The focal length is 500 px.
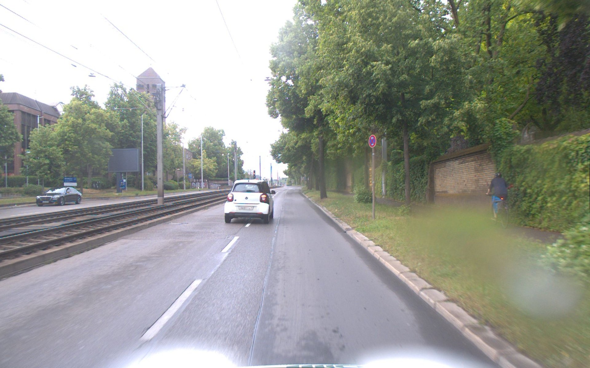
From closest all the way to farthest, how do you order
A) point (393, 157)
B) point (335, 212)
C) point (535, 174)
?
point (535, 174) → point (335, 212) → point (393, 157)

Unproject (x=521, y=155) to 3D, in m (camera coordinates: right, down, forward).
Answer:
(7.03, -0.79, 15.78)

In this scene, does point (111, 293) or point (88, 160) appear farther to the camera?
point (88, 160)

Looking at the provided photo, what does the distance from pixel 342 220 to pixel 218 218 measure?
209 inches

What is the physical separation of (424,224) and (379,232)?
5.71 feet

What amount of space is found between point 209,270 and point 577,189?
9795mm

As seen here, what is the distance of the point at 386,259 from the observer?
9.43 metres

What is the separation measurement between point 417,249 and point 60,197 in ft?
124

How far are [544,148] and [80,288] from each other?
41.8ft

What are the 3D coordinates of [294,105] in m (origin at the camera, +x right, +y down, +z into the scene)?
(-0.38, -4.87, 33.42)

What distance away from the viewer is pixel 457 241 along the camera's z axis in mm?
10106

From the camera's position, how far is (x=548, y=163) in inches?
555

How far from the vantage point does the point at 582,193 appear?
1267cm

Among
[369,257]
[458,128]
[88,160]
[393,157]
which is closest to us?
[369,257]

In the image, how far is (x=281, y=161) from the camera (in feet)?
221

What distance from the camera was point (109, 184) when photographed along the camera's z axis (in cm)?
7225

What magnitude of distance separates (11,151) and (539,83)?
34.5 meters

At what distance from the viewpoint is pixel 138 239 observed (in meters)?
13.3

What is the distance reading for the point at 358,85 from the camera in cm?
1764

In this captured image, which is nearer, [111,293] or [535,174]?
[111,293]

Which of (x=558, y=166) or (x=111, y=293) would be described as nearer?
(x=111, y=293)

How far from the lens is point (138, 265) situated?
9146 millimetres

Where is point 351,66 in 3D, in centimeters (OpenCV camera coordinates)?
(172, -366, 1655)
